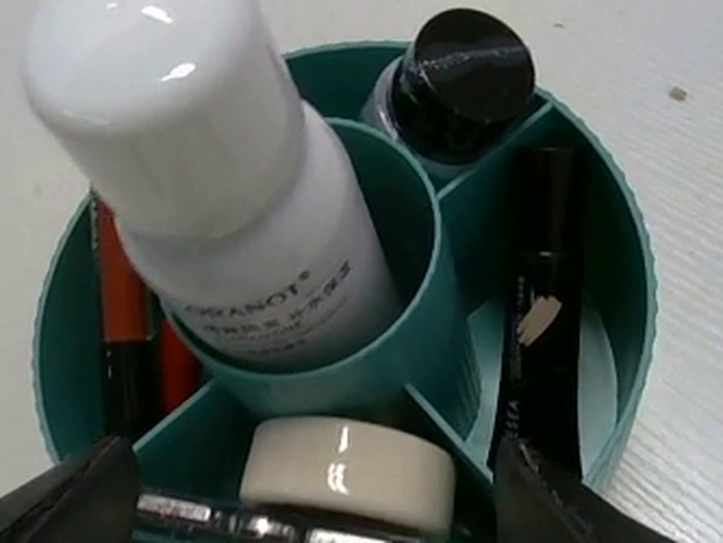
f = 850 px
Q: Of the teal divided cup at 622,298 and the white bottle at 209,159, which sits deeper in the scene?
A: teal divided cup
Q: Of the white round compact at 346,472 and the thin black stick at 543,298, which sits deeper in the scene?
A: thin black stick
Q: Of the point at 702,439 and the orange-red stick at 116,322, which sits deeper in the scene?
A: point at 702,439
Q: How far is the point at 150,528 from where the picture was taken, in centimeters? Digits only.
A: 18.1
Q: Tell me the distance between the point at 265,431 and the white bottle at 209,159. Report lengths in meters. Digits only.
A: 0.081
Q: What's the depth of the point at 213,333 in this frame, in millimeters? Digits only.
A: 163
